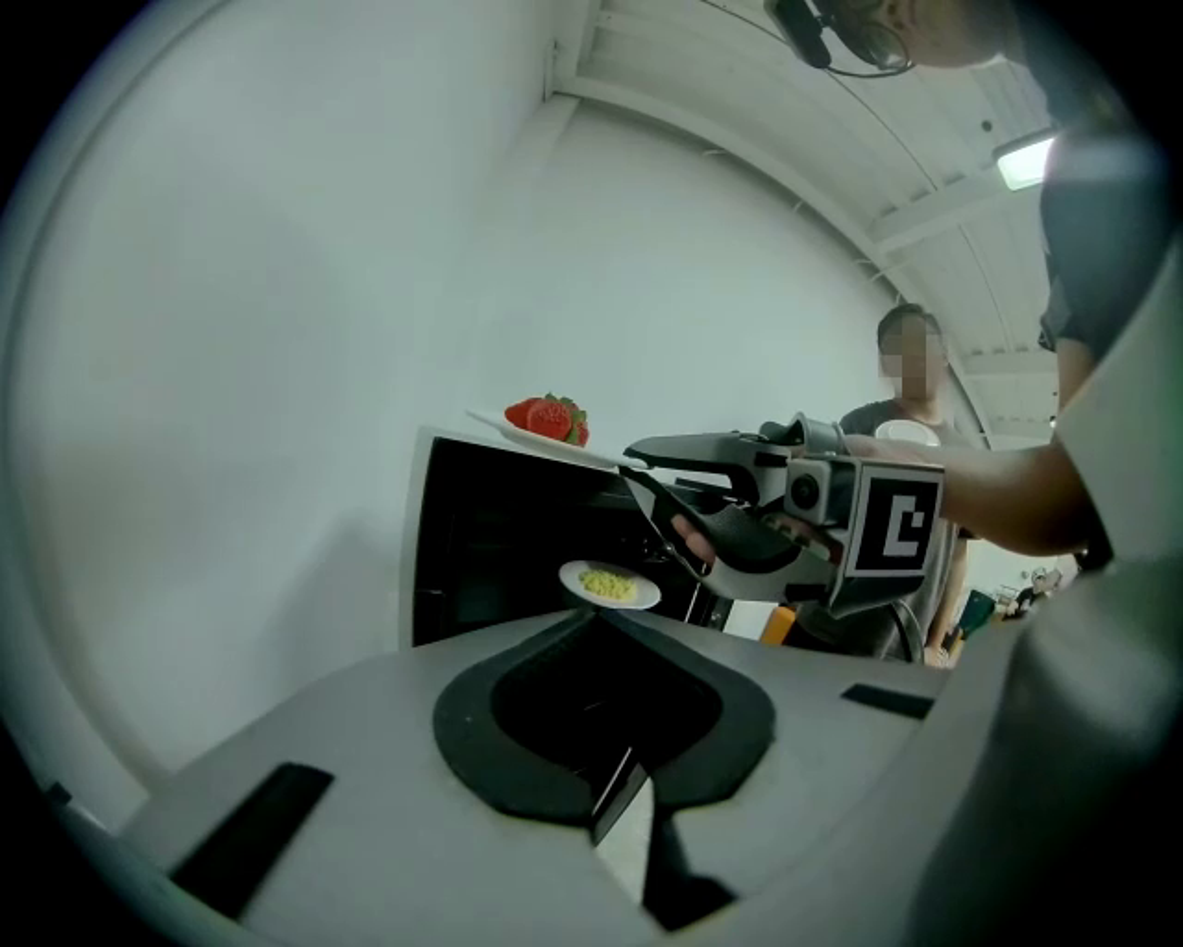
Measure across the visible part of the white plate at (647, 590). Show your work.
Real span ≈ 15.1 cm
Edges: (559, 573), (659, 598)
Span in pixels = sqrt((659 - 559)^2 + (598 - 573)^2) = 103 px
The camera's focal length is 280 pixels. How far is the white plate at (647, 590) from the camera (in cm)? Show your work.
Distance from the camera = focal length * real span / span in pixels = 280 * 15.1 / 103 = 41.0 cm
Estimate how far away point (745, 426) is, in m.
1.10
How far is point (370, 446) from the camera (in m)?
0.65
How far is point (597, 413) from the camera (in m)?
0.97
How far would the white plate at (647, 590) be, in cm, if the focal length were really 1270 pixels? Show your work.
Distance from the camera = focal length * real span / span in pixels = 1270 * 15.1 / 103 = 186.2 cm
